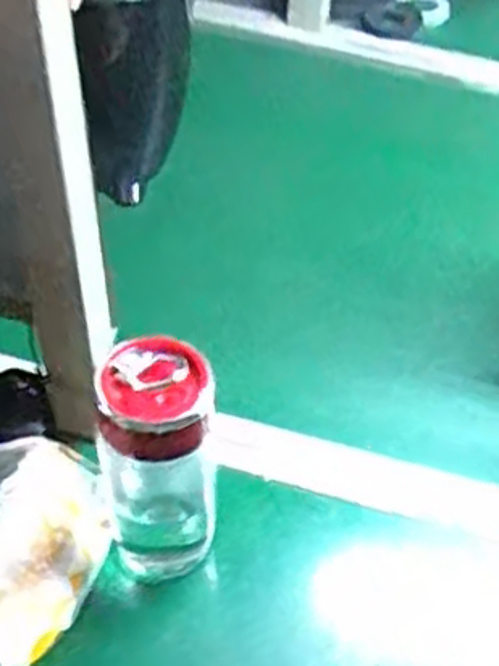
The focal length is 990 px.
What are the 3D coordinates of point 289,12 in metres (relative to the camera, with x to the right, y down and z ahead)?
(0.046, -0.353, 1.155)

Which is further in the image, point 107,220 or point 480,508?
point 107,220

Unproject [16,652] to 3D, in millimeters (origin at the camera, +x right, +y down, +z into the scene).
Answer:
(-136, 187, 568)

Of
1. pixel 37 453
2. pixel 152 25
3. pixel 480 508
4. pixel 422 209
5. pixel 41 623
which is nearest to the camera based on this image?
pixel 41 623

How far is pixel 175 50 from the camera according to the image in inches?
34.58

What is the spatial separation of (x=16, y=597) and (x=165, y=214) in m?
0.436

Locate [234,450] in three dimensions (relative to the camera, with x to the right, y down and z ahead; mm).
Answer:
(-10, 81, 681)

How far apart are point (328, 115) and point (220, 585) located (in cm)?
49.0

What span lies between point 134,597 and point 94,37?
1.496 ft

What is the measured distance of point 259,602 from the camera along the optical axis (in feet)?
2.133

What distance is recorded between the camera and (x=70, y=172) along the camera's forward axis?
61.4 centimetres

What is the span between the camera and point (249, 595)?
0.651 meters

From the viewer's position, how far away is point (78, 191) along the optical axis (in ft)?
2.064

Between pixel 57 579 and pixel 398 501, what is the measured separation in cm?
27.0

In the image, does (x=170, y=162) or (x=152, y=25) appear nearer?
(x=152, y=25)

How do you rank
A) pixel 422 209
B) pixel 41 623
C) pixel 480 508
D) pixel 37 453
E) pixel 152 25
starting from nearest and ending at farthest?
1. pixel 41 623
2. pixel 37 453
3. pixel 480 508
4. pixel 152 25
5. pixel 422 209

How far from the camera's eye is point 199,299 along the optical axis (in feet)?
2.830

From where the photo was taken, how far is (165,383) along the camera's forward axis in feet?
1.757

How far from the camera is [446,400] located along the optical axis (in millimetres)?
797

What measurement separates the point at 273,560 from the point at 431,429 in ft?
0.632

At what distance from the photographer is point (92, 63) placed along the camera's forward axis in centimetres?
86.6

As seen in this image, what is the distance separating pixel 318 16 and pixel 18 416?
0.652 metres
